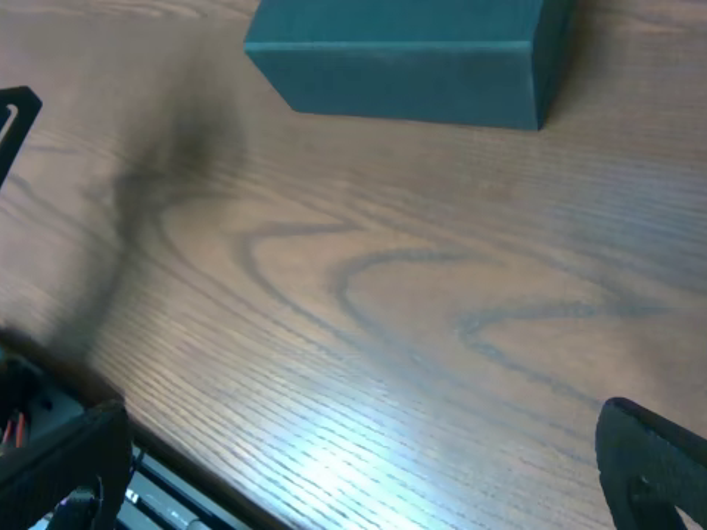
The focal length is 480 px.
Identify the one closer to the camera: the surface at [497, 218] or the surface at [142, 359].
=> surface at [497, 218]
The container @ [404, 53] — depth? In m, please.
=> 0.284
Distance, the container @ [404, 53] to the surface at [95, 273]? In m, please.
=> 0.349
Find the distance between the surface at [573, 96] and the surface at [501, 314]. In m, please.
=> 0.155
What is the distance between the surface at [526, 357] and the surface at [497, 218], measured point to point? In m, please.
=> 0.090
The surface at [501, 314] vs the surface at [223, 153], which is nearer the lens?
=> surface at [501, 314]
Camera-to-surface at [95, 273] range? In m, please.
=> 0.452
